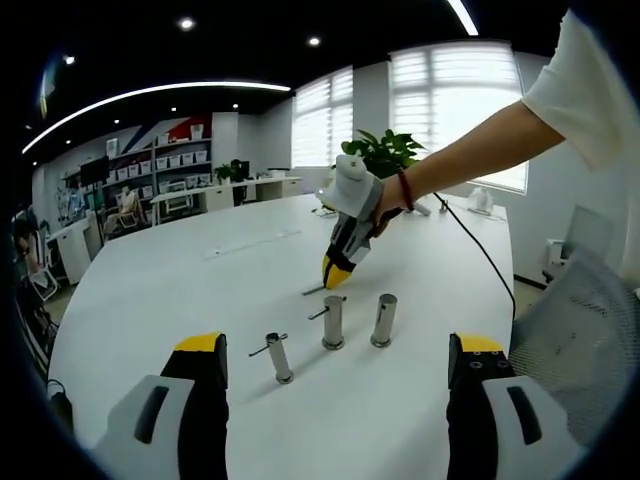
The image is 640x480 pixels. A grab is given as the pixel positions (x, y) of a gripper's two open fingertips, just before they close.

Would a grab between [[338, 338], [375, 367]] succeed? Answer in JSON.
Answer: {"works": false, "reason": "misses"}

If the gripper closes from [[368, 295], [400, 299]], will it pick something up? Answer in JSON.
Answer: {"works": false, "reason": "misses"}

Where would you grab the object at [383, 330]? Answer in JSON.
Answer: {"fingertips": [[366, 317], [402, 323]]}

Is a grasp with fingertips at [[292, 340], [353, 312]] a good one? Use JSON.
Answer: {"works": true}

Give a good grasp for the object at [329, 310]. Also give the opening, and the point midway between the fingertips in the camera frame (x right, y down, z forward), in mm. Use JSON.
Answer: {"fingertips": [[308, 314], [359, 331]], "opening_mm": 62, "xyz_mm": [-2, 85, 217]}

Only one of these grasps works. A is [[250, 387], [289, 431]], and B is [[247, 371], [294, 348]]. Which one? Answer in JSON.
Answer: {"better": "B", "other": "misses"}

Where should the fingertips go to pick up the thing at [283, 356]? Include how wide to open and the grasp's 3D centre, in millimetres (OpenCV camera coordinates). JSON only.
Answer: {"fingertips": [[244, 367], [300, 354]], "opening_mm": 54, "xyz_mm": [-56, 106, 165]}

